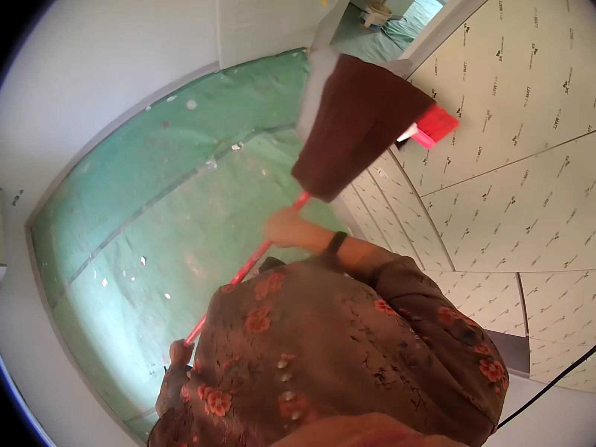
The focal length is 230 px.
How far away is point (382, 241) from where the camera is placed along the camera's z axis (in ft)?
4.027

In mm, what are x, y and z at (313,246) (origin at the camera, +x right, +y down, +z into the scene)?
(29, 43, 427)

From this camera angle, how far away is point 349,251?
400mm

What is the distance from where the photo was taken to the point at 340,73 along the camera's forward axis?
19.84 inches

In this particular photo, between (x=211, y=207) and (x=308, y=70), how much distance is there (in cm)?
130.8

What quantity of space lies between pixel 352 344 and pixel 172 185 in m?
1.448

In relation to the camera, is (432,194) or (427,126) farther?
(432,194)

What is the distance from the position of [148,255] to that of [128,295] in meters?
0.351

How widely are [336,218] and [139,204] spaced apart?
1354 mm

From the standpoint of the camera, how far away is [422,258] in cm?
95.9

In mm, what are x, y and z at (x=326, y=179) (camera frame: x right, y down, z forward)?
(66, -102, 525)

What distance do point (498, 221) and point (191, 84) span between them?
198.8cm

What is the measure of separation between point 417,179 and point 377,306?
69.7 centimetres

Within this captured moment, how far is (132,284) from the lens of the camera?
1.206 metres

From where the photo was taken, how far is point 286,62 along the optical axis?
1531 mm

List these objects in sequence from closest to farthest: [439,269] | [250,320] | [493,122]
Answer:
[250,320] < [493,122] < [439,269]

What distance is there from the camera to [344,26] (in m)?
1.503

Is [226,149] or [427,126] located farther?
[226,149]

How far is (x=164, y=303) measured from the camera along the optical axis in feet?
4.051

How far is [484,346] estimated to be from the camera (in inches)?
5.37

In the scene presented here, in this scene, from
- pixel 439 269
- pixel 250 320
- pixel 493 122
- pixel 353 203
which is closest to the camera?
pixel 250 320

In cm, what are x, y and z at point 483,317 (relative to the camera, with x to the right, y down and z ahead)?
(82.8, 43.1, 71.7)

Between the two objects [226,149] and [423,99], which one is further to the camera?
[226,149]
